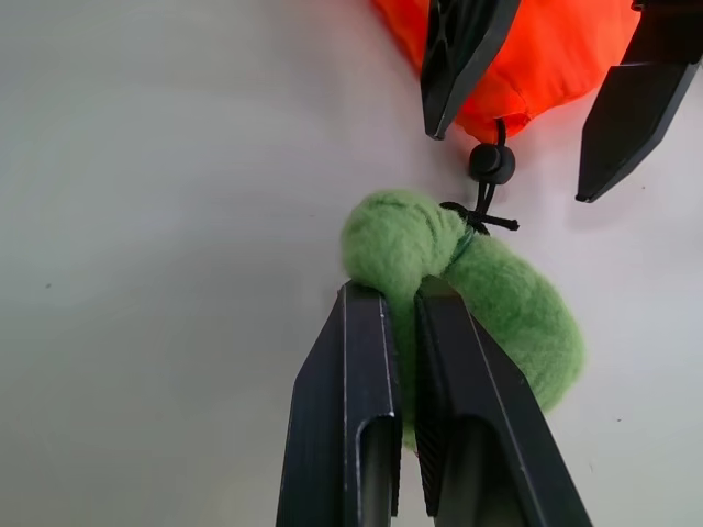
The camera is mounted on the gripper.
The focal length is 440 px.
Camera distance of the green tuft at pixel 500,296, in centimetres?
10.5cm.
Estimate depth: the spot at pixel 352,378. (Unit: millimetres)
62mm.
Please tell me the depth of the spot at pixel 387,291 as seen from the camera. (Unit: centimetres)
8.1cm.
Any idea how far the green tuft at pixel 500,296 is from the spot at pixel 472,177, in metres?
0.070m.
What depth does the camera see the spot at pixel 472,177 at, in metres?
0.161m.
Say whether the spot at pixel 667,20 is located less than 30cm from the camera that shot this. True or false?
True.
